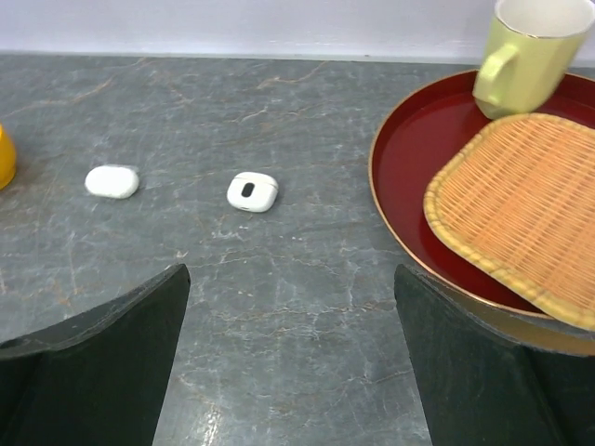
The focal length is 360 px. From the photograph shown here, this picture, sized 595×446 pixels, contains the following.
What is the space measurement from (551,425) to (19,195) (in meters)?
0.58

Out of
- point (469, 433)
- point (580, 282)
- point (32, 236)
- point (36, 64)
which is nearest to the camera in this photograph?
point (469, 433)

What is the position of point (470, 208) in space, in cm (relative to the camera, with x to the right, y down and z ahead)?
(16.4, -1.4, 33.9)

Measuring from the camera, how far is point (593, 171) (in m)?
0.34

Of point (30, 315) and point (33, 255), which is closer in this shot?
point (30, 315)

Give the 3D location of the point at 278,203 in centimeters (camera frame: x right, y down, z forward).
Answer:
(-1.9, -2.3, 40.5)

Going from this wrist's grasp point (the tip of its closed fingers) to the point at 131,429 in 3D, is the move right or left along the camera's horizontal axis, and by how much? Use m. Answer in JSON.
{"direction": "left", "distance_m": 0.043}

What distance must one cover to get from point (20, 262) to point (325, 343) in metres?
0.36

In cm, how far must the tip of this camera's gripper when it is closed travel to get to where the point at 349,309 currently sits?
19.9

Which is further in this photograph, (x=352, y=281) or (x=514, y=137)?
(x=514, y=137)

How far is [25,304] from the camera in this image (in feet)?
1.26

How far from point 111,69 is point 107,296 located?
0.41 m

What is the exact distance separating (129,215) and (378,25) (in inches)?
16.33

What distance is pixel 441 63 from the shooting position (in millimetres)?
482

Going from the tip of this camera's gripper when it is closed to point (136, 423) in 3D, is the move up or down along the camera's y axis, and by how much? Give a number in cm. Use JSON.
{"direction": "down", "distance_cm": 3.5}

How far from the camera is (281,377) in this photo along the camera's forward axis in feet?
1.02

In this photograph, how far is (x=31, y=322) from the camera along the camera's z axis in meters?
0.37

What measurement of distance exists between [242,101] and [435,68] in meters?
0.26

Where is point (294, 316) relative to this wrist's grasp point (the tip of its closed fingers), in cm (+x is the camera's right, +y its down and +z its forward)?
(0.0, 6.5, 18.8)

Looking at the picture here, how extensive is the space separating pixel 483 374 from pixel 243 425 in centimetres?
26.7

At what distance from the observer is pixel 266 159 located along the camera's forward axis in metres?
0.44

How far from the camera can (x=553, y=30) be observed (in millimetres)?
315

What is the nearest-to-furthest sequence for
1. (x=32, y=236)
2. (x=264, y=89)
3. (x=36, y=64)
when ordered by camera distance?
(x=32, y=236), (x=264, y=89), (x=36, y=64)

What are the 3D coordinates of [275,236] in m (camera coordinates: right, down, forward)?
(-0.021, 0.013, 0.383)

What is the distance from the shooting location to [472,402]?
8.6 centimetres

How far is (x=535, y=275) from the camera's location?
294 millimetres

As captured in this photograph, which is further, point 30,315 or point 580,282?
point 30,315
